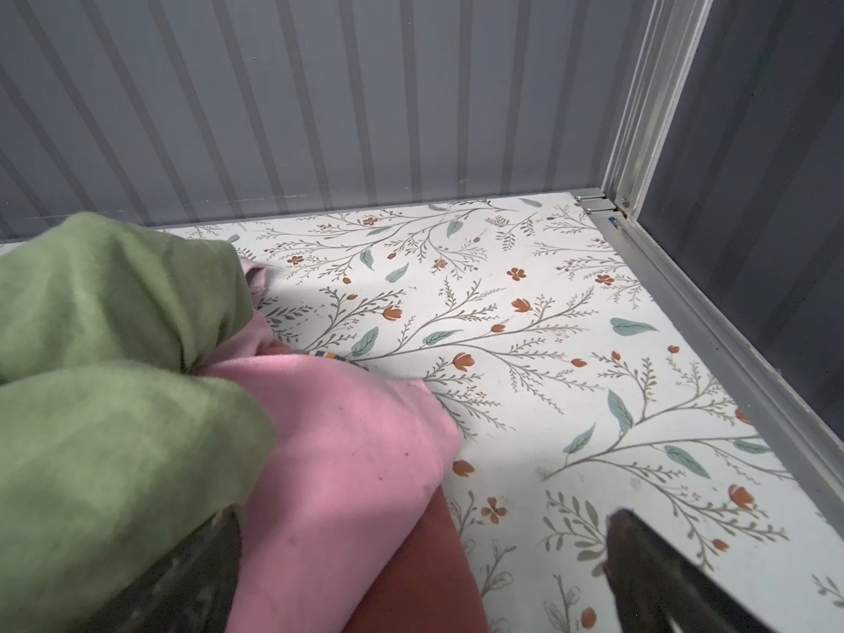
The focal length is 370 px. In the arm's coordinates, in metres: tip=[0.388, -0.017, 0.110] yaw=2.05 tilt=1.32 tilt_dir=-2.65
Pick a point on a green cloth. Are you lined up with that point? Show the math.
Green cloth: at (85, 451)
Going straight down, the gripper lands at: (426, 606)
Error right in the image ≈ -0.068 m
Error up in the image ≈ 0.003 m
Image right, in the arm's axes = (cos(yaw), sin(yaw)) = (cos(2.05), sin(2.05)) = (-0.461, 0.887)
Image up, in the arm's axes = (-sin(yaw), cos(yaw)) = (-0.887, -0.461)
Move = error right × image right + error up × image up = -0.068 × (-0.461, 0.887) + 0.003 × (-0.887, -0.461) = (0.029, -0.062) m
Target = tip + move = (0.388, -0.017) + (0.029, -0.062) = (0.417, -0.079) m
Distance to move = √(0.029² + (-0.062)²) = 0.068 m
Lined up (within 0.02 m)? 0.068 ≥ 0.02, so no
